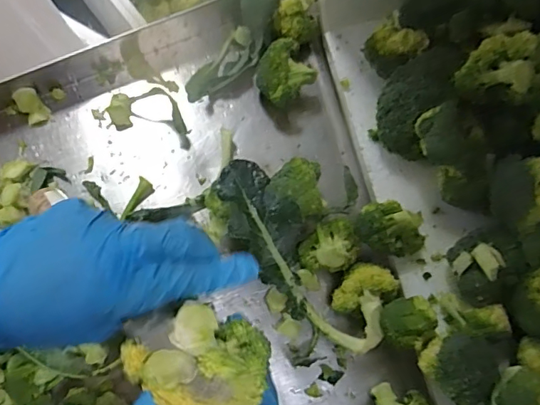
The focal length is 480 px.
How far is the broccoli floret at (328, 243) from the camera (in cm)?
39.5
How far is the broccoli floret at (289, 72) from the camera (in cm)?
44.7
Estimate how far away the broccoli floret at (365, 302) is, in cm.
40.8
